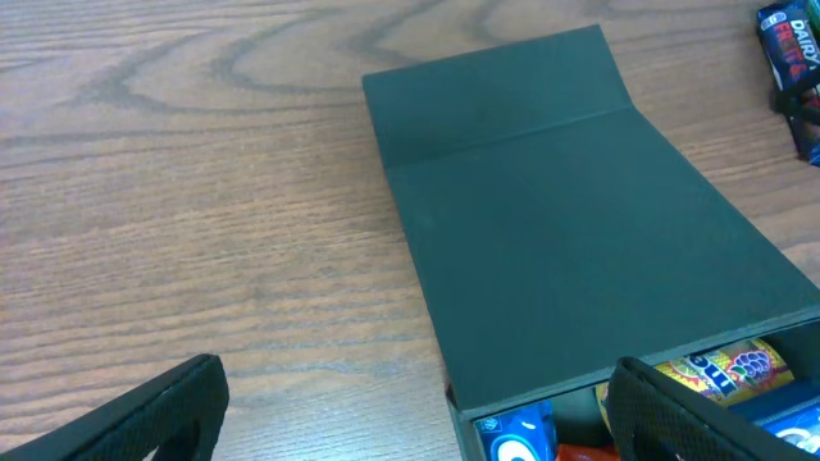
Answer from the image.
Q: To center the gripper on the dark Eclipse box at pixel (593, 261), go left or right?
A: It's right for the dark Eclipse box at pixel (593, 261).
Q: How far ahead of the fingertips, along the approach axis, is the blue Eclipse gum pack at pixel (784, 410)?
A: Approximately 7.3 cm.
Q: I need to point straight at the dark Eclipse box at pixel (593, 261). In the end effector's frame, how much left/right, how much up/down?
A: Aligning the claw with the dark Eclipse box at pixel (593, 261) in the gripper frame takes 10.5 cm to the right and 5.0 cm down.
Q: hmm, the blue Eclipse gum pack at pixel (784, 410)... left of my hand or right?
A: Looks like right.
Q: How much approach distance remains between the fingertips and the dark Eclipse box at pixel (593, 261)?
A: Around 13.8 cm to go.
